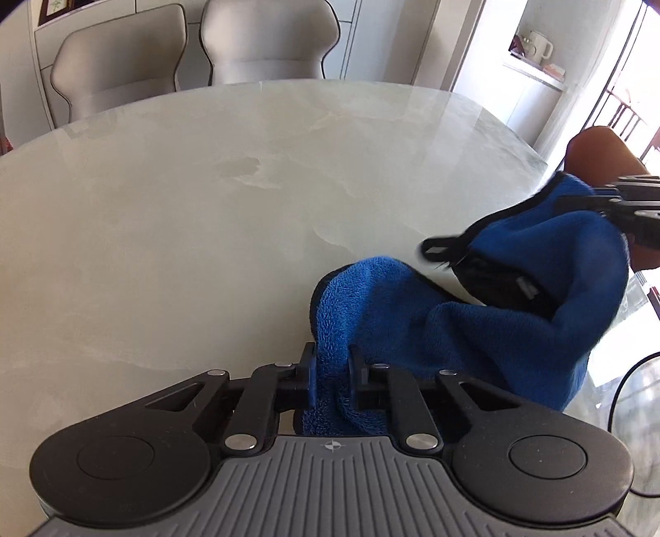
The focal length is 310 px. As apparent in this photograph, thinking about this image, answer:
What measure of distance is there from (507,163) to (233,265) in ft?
1.399

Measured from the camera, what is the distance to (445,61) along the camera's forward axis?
1065 millimetres

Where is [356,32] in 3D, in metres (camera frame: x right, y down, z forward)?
(0.103, -1.021, 0.986)

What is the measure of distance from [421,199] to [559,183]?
0.154 metres

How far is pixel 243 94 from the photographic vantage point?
0.393 meters

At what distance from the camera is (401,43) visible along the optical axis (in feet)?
3.550

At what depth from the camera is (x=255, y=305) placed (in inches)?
7.95

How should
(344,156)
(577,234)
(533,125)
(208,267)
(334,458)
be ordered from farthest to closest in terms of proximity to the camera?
(533,125) > (344,156) > (208,267) > (577,234) > (334,458)

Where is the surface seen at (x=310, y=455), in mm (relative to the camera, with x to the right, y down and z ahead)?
(-4, 36, 57)

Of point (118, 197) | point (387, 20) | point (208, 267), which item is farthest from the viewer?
point (387, 20)

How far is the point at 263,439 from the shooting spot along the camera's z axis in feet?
0.197

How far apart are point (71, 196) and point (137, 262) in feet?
0.480

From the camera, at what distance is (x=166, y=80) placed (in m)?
0.691

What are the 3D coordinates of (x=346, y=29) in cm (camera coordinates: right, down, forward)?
(5.9, -101.4, 96.3)

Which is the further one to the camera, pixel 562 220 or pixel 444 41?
pixel 444 41

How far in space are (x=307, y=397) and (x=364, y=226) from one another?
0.191 metres

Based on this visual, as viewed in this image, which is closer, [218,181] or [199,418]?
[199,418]

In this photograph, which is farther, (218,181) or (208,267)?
(218,181)

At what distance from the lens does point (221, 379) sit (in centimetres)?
8.8

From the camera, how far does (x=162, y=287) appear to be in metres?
0.197

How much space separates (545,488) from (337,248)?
0.709 ft

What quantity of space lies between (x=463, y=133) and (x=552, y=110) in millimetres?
2063

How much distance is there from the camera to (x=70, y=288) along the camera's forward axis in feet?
0.590
